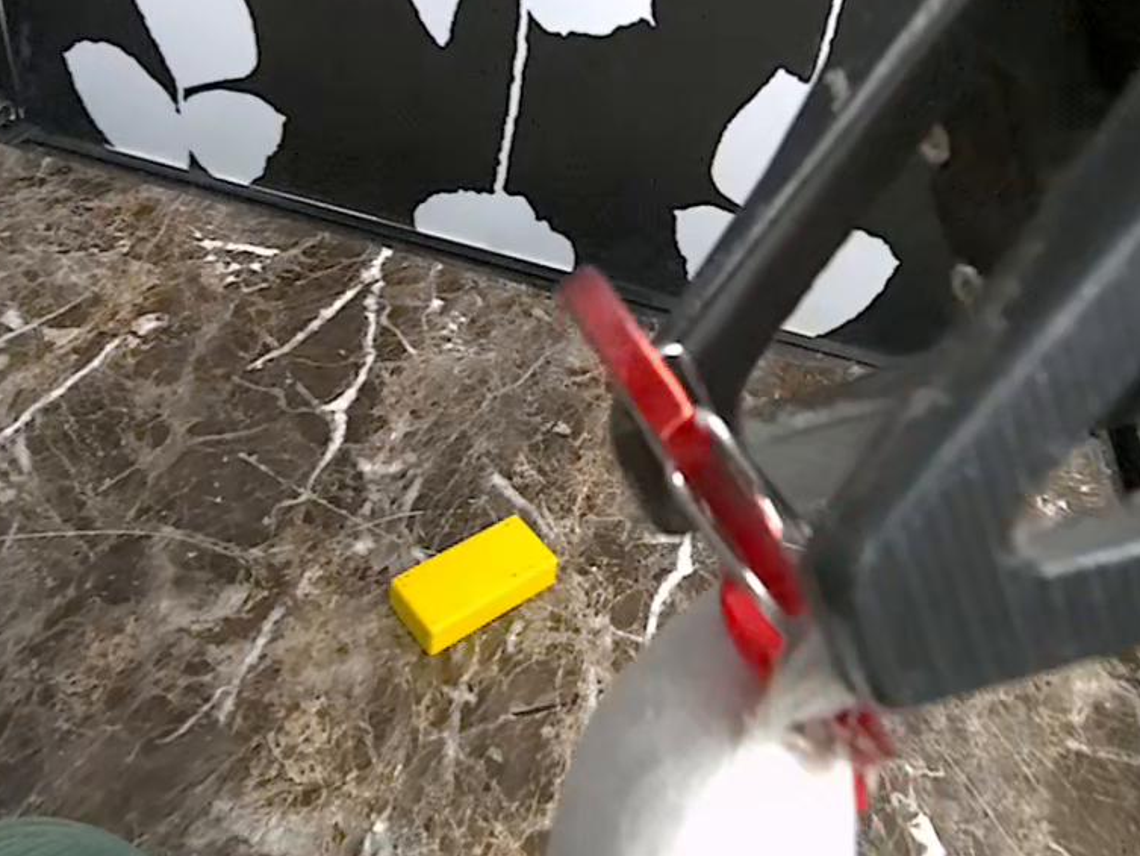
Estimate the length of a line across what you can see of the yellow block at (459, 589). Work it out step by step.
Real size ≈ 6.0 cm
Endpoints: (403, 623), (540, 542)
Size in pixels = √((540 − 403)² + (623 − 542)²) = 159 px
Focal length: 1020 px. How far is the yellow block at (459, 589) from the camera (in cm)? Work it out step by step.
Depth = focal length × real size ÷ size in pixels = 1020 × 6.0 ÷ 159 = 38.5 cm
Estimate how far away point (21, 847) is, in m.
0.271
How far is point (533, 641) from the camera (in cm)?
39.1
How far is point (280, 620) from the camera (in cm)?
37.7
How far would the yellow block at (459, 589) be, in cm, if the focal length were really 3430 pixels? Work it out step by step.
Depth = focal length × real size ÷ size in pixels = 3430 × 6.0 ÷ 159 = 129.4 cm
